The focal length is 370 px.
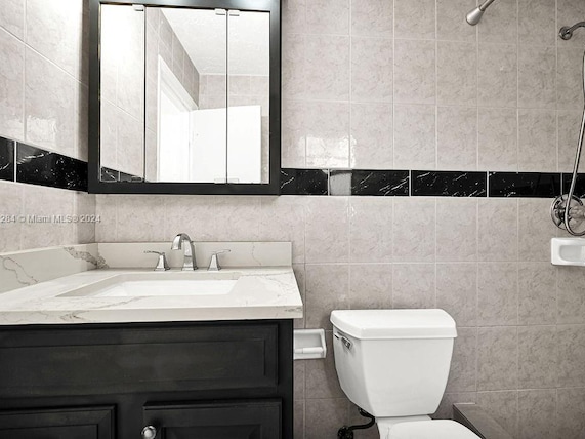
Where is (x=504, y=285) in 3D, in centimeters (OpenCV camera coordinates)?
(98, 30, 167)

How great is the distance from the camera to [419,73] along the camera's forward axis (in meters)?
1.64

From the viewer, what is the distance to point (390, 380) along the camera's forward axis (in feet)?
4.28

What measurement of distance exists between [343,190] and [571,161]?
1.10 metres

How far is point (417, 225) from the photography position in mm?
1642

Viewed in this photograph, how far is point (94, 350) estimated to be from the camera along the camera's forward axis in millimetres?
853

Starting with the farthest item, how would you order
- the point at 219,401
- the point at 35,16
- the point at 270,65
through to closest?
the point at 270,65
the point at 35,16
the point at 219,401

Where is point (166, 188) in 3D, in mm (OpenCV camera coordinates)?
(-517, -128, 1503)

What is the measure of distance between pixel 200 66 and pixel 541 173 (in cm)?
160

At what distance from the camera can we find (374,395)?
1.31 meters

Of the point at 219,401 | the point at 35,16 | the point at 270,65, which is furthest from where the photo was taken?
the point at 270,65

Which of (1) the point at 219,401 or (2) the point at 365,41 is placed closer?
(1) the point at 219,401

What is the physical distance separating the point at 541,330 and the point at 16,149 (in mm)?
2185

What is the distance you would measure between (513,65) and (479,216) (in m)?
0.72

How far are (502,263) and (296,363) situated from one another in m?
1.04

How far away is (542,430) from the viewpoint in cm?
169

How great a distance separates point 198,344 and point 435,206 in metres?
1.22

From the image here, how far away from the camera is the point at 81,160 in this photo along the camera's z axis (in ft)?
4.78

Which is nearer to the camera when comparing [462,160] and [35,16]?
[35,16]

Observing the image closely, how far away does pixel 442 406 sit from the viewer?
165 cm

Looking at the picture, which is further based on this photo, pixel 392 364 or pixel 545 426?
pixel 545 426

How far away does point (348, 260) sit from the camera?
1.62m

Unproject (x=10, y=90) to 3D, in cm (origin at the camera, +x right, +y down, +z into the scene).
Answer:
(-82, -37, 107)
